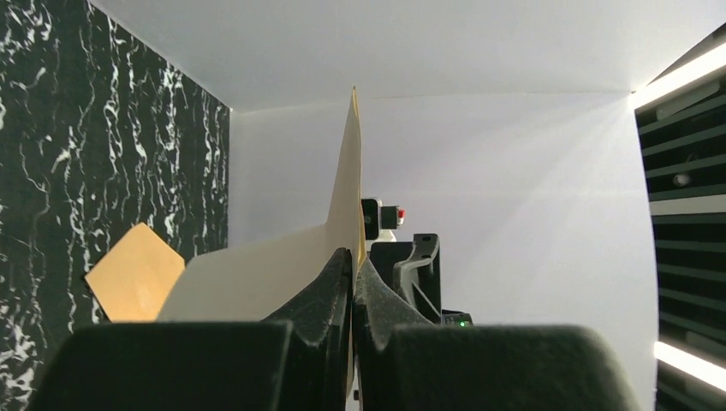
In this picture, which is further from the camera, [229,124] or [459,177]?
[229,124]

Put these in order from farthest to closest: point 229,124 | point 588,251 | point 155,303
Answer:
1. point 229,124
2. point 588,251
3. point 155,303

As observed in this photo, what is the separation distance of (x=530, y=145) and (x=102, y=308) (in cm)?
87.0

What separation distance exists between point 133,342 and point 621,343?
3.252ft

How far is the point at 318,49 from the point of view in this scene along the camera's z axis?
67.2cm

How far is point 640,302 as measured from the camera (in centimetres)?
78.0

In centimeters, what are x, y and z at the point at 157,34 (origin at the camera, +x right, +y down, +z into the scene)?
(-31.9, -27.9, 58.6)

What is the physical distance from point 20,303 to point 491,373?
0.517 m

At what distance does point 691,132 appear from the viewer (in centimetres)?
222.8

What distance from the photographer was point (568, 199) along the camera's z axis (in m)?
0.822

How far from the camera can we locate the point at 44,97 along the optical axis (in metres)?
0.417

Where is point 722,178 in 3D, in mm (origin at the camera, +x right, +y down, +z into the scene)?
(2036, -170, 2037)

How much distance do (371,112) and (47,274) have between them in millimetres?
704

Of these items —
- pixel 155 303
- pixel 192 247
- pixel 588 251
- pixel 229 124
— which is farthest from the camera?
pixel 229 124

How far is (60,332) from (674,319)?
10.267ft

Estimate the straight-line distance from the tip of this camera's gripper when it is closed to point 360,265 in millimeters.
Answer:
30

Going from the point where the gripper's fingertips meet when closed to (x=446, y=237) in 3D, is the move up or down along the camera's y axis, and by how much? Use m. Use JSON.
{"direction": "down", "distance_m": 0.048}

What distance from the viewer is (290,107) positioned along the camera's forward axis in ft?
3.088

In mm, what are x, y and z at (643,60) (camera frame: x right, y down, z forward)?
(577, -299, 734)

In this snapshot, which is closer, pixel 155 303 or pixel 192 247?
pixel 155 303

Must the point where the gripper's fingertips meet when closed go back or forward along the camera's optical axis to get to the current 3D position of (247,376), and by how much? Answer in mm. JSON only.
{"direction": "back", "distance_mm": 118}

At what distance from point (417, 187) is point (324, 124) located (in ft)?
0.925

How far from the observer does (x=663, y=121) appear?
239.0 cm

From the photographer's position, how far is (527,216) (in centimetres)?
83.0

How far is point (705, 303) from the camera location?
2.165 metres

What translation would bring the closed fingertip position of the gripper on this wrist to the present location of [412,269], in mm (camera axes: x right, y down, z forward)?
(42, 25, 116)

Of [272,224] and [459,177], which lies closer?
[459,177]
